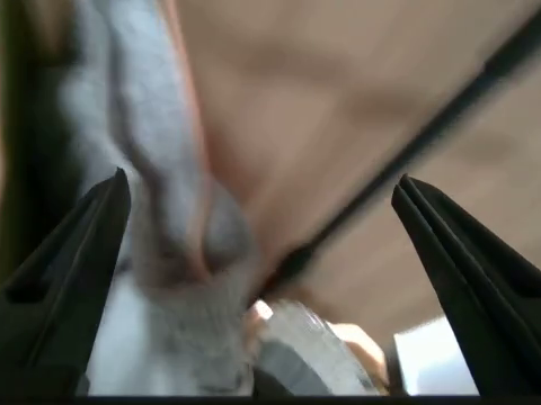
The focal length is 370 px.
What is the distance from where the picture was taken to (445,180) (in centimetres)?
77.9

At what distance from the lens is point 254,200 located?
0.806 metres

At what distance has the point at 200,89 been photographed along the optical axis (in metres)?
0.549

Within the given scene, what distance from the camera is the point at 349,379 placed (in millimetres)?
758

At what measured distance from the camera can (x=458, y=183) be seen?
0.787 meters
